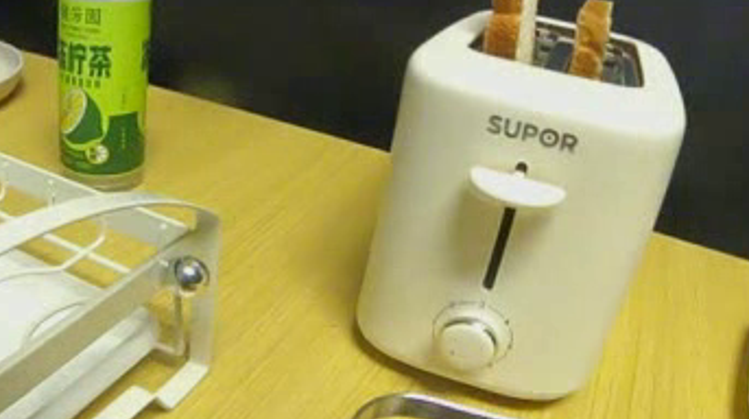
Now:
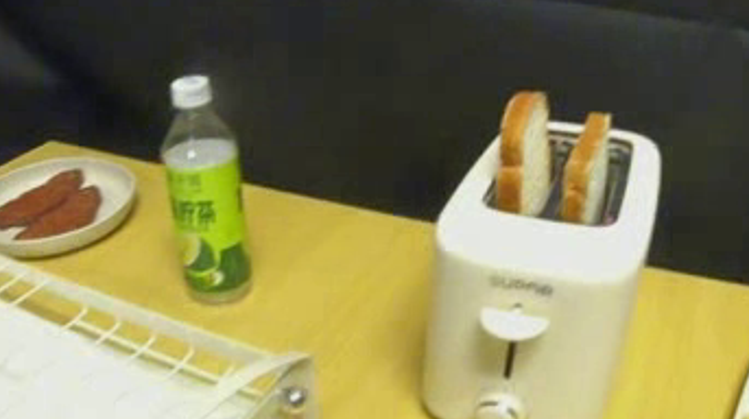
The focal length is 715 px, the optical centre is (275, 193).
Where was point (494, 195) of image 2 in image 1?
[484, 43]
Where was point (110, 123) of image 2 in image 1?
[10, 16]
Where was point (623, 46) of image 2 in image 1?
out of view
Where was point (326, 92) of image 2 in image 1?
out of view
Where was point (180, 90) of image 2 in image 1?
out of view
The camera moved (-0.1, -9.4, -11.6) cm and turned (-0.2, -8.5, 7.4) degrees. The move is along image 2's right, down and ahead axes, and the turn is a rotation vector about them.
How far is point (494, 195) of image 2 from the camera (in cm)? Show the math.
Match in image 1: (484, 43)
Lens distortion: too large to triangulate
Depth by eye: about 42.6 cm
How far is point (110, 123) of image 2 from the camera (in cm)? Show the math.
Match in image 1: (10, 16)
Lens distortion: too large to triangulate
Depth by eye: about 92.8 cm
